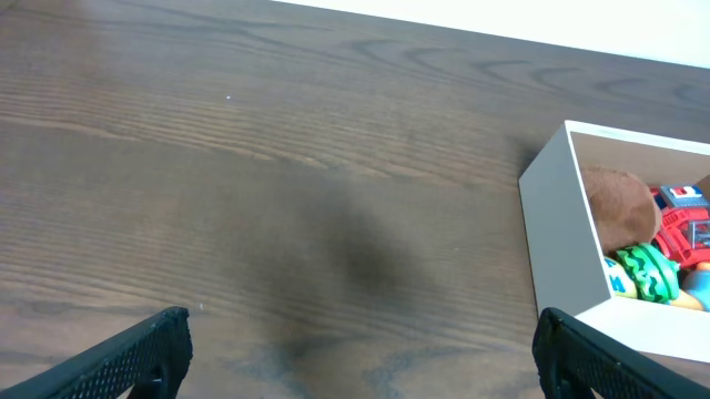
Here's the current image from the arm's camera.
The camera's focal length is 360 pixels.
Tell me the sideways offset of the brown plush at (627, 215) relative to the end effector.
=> 9.6 inches right
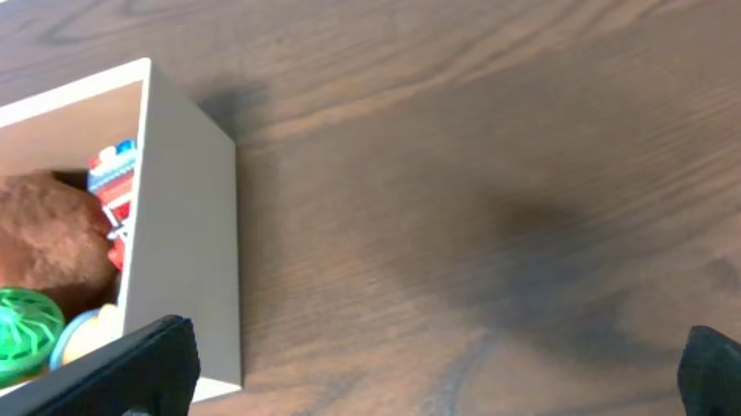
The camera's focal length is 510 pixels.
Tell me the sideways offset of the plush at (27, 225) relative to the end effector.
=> 9.6 inches left
